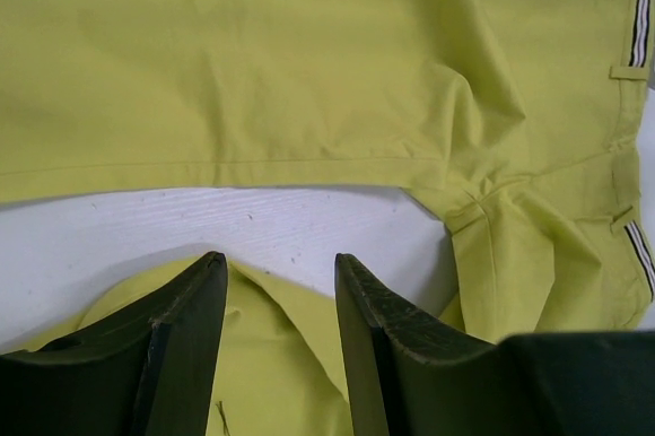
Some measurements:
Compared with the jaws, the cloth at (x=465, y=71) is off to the right.
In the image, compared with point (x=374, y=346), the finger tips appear higher.
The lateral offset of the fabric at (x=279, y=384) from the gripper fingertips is 0.8 cm left.
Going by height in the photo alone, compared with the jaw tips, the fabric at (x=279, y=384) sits lower.
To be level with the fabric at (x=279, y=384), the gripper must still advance 3.1 cm.
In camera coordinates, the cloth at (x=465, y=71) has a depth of 38.9 cm.
